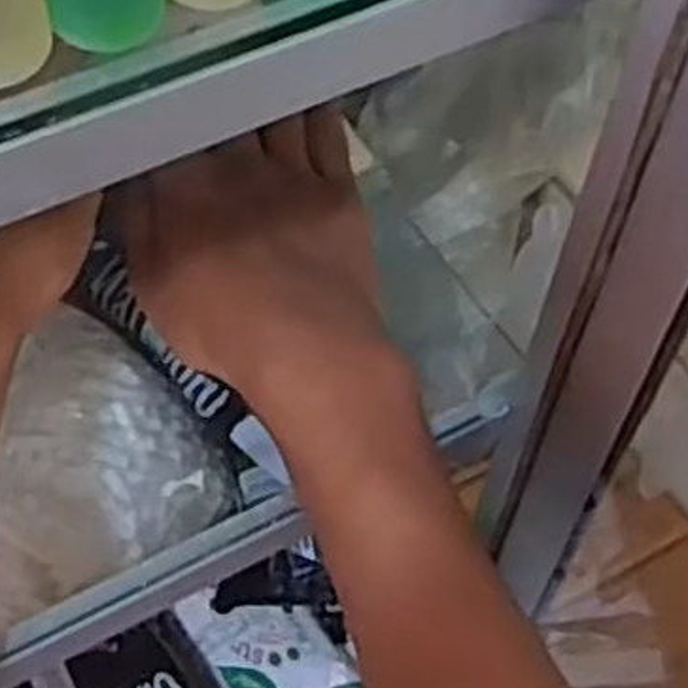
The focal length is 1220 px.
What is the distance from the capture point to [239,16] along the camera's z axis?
0.24m

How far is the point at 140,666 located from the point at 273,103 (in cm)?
34.9

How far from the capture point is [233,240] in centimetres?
43.6

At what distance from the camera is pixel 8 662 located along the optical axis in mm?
385

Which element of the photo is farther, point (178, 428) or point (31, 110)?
point (178, 428)

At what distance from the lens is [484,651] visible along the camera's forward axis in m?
0.37

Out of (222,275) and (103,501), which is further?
(103,501)

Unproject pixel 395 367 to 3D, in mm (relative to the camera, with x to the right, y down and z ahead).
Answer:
(17, 8, 414)

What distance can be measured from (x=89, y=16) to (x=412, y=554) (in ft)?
0.68

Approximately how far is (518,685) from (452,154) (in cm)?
39.9

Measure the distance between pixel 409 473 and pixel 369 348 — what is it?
46 millimetres

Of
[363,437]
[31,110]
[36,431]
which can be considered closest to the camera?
[31,110]

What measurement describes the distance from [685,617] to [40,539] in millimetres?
377

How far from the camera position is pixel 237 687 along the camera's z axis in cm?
57.3

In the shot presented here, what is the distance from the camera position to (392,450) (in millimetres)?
396

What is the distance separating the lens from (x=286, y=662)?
58.5 centimetres

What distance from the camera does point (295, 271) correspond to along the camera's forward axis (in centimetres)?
42.4

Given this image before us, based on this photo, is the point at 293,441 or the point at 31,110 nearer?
the point at 31,110

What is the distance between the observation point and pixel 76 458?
537 millimetres

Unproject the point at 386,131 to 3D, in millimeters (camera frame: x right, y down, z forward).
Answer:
(25, -127, 742)

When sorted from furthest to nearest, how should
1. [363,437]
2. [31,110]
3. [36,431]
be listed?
[36,431] → [363,437] → [31,110]

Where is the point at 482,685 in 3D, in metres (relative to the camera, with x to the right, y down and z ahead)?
(0.042, 0.102, 0.365)

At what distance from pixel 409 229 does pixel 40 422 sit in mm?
279
